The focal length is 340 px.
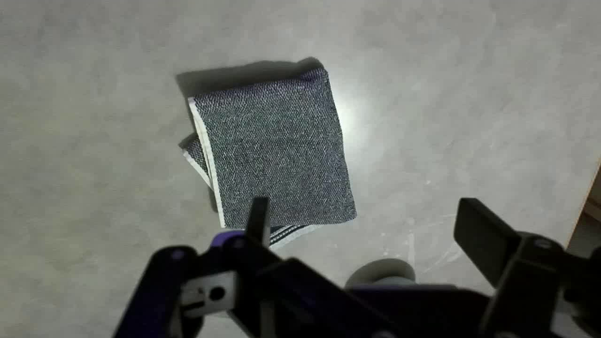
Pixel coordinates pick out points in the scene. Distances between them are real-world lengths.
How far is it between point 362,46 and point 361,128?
4.92 inches

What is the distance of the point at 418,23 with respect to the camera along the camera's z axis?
0.477m

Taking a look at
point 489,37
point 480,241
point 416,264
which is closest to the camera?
point 480,241

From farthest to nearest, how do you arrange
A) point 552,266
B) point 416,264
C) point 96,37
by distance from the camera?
point 416,264 → point 96,37 → point 552,266

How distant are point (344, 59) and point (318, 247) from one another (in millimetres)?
351

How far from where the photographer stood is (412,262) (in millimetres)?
727

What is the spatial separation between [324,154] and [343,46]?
0.152 m

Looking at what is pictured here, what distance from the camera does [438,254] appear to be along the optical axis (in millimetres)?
730

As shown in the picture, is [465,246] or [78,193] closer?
[465,246]

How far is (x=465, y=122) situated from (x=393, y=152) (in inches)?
5.05

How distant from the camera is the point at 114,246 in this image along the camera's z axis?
570mm

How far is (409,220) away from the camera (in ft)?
2.180

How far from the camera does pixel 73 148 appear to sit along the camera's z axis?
0.479 m

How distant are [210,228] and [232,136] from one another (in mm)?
189

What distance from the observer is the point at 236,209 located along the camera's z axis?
1.742 feet

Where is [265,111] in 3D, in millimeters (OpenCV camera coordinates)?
(-46, -80, 466)

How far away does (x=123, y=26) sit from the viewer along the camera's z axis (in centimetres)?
41.7

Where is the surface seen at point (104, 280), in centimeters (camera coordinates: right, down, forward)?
(-34.0, 19.3, 60.2)

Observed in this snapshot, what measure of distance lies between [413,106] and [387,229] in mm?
249

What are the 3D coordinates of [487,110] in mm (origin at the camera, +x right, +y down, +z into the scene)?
(310, -100, 570)

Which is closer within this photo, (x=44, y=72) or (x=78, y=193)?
(x=44, y=72)

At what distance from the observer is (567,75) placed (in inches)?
22.20

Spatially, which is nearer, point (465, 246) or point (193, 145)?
point (465, 246)
